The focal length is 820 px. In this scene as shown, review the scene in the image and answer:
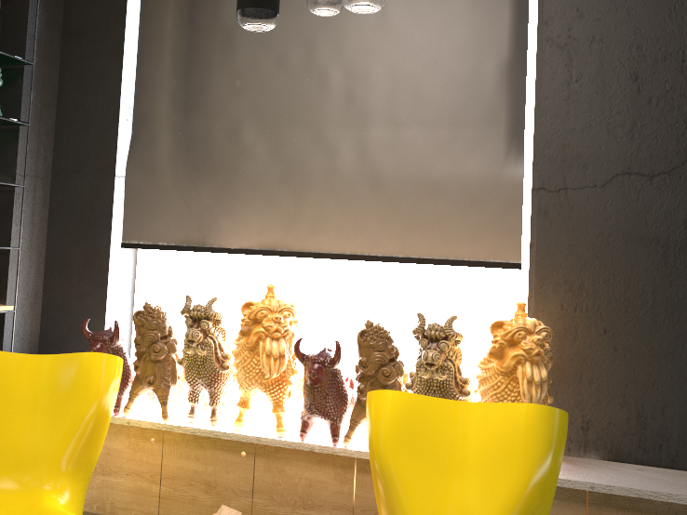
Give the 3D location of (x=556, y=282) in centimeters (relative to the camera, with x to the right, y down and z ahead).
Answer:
(92, 10, 362)

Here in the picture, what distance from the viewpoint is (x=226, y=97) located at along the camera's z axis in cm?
435

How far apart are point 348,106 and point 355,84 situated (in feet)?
0.39

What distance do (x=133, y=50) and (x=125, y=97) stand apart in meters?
0.29

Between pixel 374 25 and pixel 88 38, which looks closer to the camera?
pixel 374 25

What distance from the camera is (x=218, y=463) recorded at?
12.1ft

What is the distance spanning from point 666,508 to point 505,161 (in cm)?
163

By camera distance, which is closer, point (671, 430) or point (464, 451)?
point (464, 451)

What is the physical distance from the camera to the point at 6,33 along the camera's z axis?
14.7 feet

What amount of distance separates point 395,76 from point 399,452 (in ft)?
6.81

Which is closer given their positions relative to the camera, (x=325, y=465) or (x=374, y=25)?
(x=325, y=465)

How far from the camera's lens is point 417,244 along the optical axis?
4.04 metres

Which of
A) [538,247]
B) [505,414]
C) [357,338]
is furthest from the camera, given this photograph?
[538,247]

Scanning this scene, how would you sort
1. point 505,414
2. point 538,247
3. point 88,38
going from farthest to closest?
1. point 88,38
2. point 538,247
3. point 505,414

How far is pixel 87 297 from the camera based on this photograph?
4619mm

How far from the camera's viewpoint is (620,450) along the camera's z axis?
3538 millimetres

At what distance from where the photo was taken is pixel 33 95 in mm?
4512

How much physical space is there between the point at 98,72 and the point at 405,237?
2.05m

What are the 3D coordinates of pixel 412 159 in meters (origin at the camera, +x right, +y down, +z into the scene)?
(0.34, -0.48, 4.04)

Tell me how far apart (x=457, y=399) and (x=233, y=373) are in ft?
3.41

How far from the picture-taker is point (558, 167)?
3.62 meters

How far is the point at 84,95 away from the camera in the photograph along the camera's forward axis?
4.65 m

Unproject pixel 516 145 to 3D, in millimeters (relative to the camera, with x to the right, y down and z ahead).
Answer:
(819, -534, 3911)
